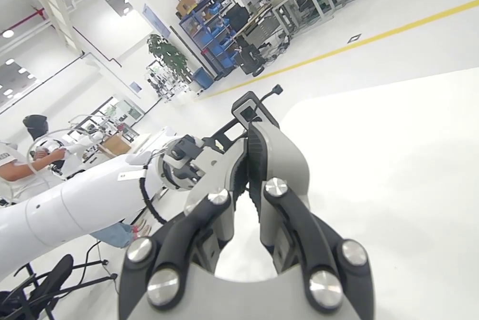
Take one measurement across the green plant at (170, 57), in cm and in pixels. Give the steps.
True size ≈ 132.9 cm
Edge pixels: (148, 38), (190, 74)
Size in the image = sqrt((190 - 148)^2 + (74 - 38)^2) = 55 px
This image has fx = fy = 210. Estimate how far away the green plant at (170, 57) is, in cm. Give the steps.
Depth = focal length * true size / size in the image = 210 * 132.9 / 55 = 507.4 cm
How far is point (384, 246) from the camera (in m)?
0.268
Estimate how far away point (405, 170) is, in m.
0.322
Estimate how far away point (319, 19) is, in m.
3.611
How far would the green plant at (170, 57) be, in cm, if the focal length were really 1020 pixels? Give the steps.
Depth = focal length * true size / size in the image = 1020 * 132.9 / 55 = 2464.7 cm
